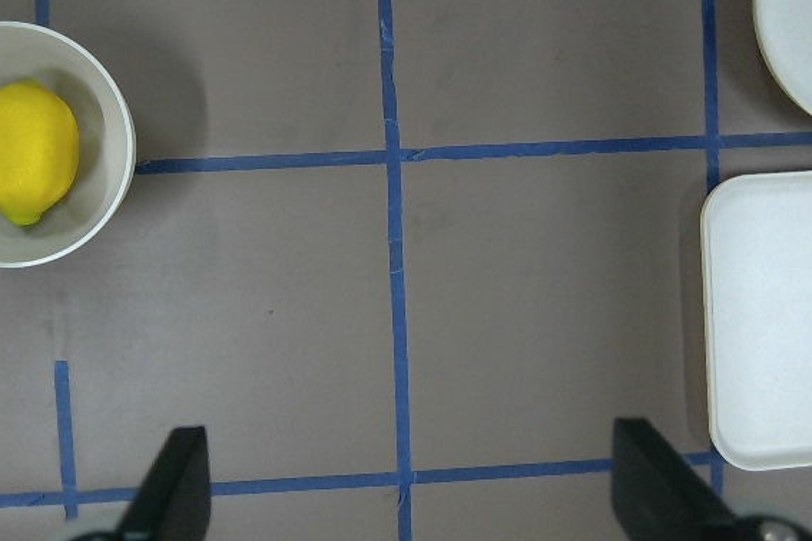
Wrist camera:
Tell me the sideways offset of the lemon at 25,140 relative to the end effector. Answer in centimetres.
Answer: 22.0 to the left
Approach-axis distance from fingertips to the lemon at 25,140, please. Answer in centimetres. Leave out the unit.
Answer: 26.4
